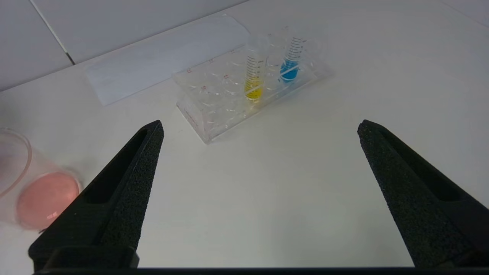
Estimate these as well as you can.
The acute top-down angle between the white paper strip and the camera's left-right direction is 38°.
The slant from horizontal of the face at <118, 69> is 6°.
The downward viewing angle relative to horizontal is 60°.
